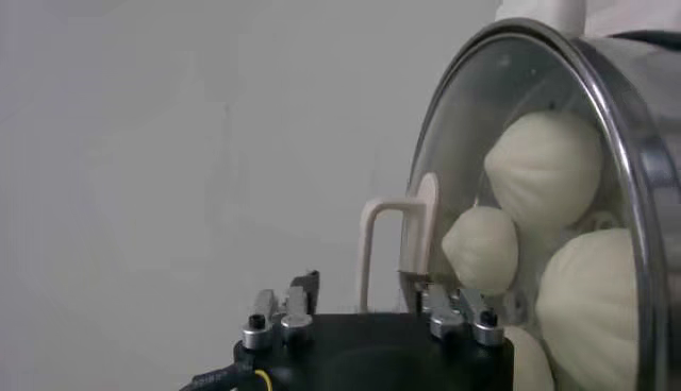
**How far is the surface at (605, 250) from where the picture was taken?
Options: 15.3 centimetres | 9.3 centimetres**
15.3 centimetres

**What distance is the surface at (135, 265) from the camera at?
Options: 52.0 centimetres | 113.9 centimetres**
52.0 centimetres

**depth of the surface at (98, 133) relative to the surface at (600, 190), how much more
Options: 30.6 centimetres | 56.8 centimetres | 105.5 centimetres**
30.6 centimetres

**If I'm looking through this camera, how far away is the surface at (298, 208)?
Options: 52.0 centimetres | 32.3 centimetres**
52.0 centimetres

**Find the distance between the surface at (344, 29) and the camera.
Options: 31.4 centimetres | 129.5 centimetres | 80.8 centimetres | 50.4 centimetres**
50.4 centimetres

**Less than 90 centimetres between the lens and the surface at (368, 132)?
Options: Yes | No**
Yes

